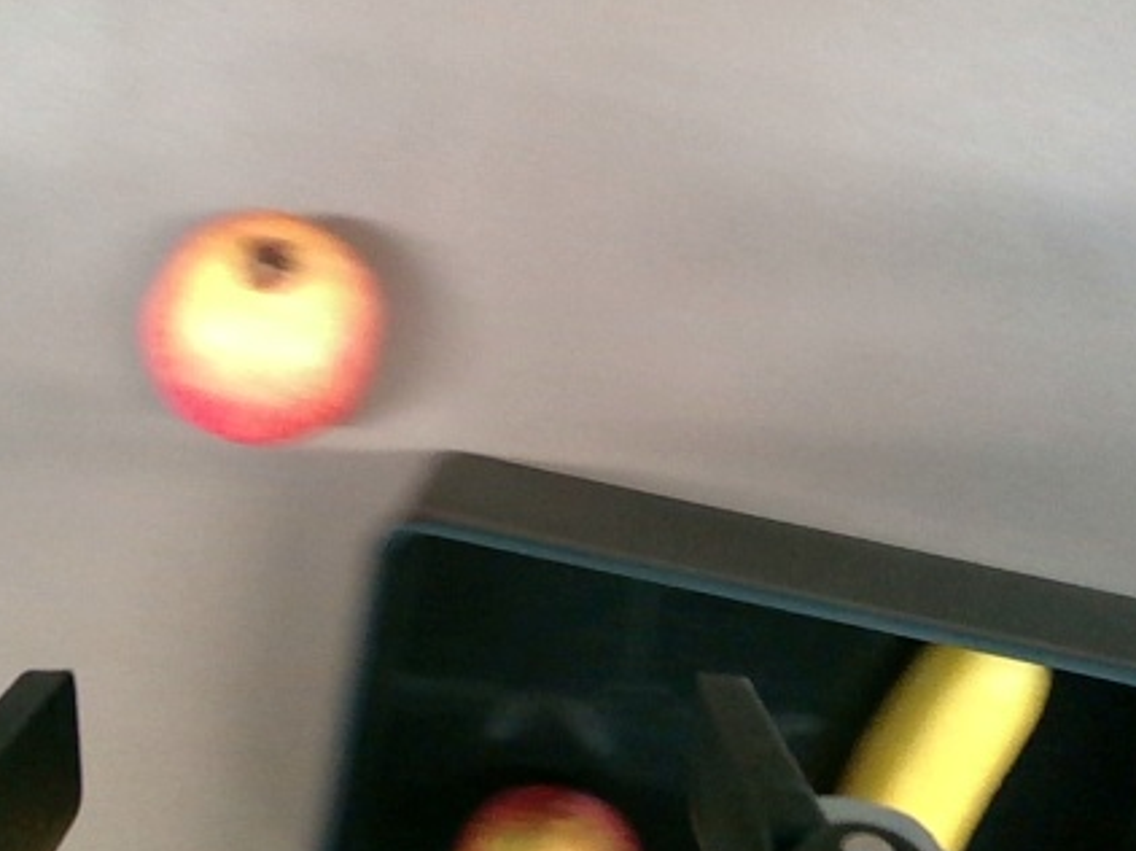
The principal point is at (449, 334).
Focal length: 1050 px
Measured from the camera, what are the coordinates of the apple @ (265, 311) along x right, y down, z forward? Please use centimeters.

(-5.7, -0.7, 32.1)

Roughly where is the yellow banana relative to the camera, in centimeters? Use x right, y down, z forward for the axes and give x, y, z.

(17.6, 13.7, 36.2)

